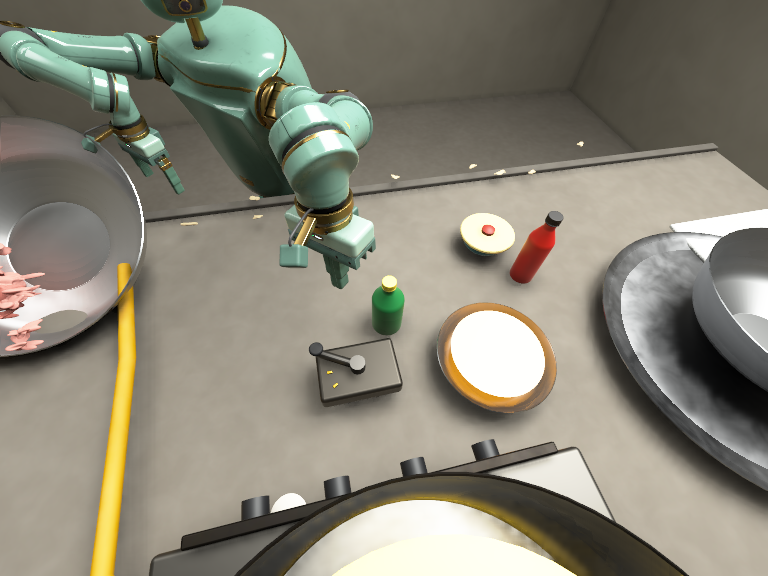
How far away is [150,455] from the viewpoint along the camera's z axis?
0.591m

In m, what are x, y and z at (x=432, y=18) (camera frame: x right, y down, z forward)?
(0.350, -1.942, 2.424)

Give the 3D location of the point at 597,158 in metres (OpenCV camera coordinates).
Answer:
(0.702, -0.426, 1.105)

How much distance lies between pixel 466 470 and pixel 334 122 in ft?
1.438

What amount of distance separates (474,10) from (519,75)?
715 mm

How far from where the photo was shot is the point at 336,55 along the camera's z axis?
2.480 m

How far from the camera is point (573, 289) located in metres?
0.819

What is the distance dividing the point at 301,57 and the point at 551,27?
1.965 metres

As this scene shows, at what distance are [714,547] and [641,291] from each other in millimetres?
477

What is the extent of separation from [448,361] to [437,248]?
0.321 m

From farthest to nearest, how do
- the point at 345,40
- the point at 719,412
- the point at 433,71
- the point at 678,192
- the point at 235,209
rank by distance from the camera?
1. the point at 433,71
2. the point at 345,40
3. the point at 678,192
4. the point at 235,209
5. the point at 719,412

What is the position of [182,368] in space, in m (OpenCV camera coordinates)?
(-0.408, 0.163, 0.682)

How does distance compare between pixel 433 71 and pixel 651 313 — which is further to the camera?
pixel 433 71

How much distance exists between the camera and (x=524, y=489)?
274mm

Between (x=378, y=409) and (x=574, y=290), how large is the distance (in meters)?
0.553

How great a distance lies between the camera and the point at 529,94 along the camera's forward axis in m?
3.064

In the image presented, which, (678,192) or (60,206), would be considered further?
(678,192)

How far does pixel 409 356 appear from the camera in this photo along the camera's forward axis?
0.709 meters

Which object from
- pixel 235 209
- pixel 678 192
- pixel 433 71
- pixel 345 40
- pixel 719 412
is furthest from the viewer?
pixel 433 71

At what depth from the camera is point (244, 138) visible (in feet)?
3.063

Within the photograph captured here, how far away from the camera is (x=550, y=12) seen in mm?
2560

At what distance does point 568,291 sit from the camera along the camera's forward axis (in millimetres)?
816

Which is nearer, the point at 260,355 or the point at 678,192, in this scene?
the point at 260,355
